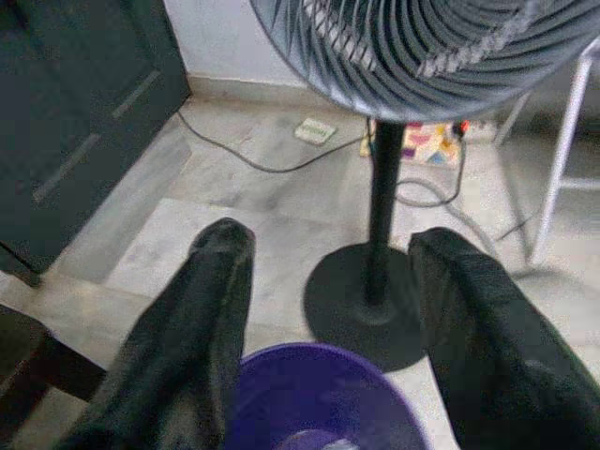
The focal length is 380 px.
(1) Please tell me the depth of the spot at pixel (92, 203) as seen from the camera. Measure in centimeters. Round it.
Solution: 98
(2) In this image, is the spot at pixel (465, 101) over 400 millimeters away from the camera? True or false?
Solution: False.
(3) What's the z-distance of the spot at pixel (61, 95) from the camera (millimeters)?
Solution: 855
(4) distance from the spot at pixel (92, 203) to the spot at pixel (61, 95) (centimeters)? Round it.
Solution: 27
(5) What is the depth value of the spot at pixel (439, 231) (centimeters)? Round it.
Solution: 10
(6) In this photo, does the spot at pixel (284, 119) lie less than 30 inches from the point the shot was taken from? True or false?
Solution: False.
